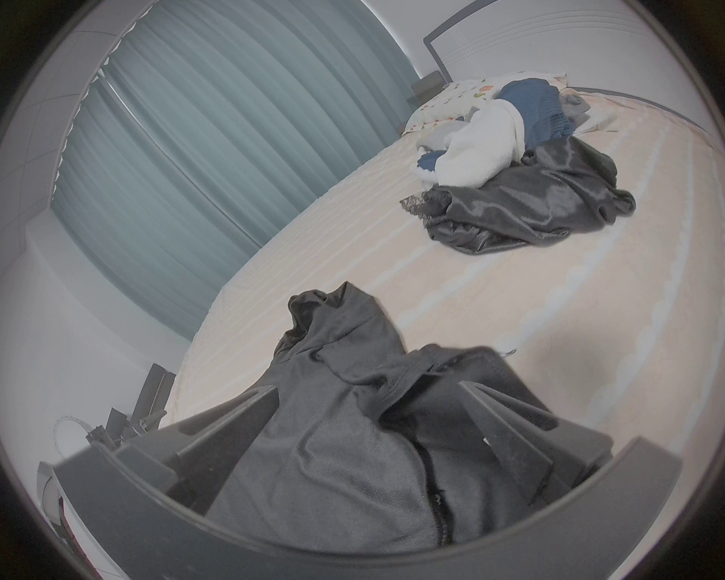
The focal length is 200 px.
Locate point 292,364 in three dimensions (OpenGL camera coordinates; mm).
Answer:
(-86, -93, -227)

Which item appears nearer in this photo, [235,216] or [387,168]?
[387,168]

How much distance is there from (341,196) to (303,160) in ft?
2.52

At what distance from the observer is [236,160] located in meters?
1.05

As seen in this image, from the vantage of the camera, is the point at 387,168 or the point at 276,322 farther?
the point at 387,168

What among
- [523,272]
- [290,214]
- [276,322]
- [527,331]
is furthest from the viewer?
[290,214]

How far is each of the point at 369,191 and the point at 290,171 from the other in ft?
3.21

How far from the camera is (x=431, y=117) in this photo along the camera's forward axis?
24.88 inches

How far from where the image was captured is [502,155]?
0.17 meters

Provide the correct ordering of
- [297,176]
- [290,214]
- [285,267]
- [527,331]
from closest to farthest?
[527,331] < [285,267] < [297,176] < [290,214]

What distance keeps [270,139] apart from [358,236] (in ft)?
4.12

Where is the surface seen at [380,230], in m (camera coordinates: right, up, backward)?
(0.033, 0.106, -0.340)

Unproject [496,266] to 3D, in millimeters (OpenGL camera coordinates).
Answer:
(129, 23, -165)

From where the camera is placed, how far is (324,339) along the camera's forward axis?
0.720 ft

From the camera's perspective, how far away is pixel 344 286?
276 mm

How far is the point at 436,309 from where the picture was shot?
17.7cm

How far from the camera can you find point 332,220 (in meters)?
0.55

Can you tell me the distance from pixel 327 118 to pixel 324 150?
0.23m

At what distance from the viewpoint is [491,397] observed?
0.227 feet

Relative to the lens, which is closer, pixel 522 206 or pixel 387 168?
pixel 522 206

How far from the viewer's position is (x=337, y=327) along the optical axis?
0.22 metres

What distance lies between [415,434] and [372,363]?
7.1cm

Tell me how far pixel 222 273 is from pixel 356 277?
5.713 feet
